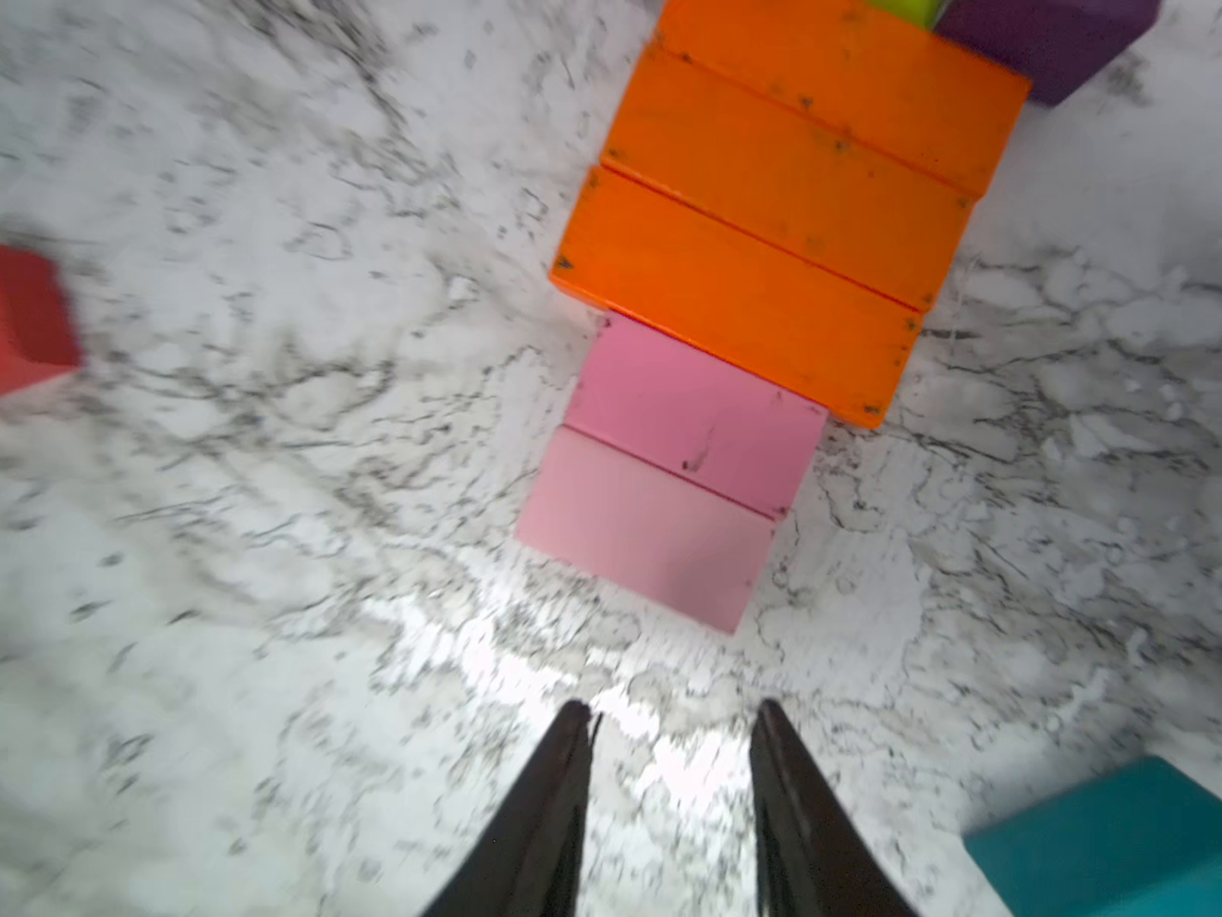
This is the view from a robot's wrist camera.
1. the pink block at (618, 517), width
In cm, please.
3 cm
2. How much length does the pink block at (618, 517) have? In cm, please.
6 cm
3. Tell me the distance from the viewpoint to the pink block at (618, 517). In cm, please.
13 cm
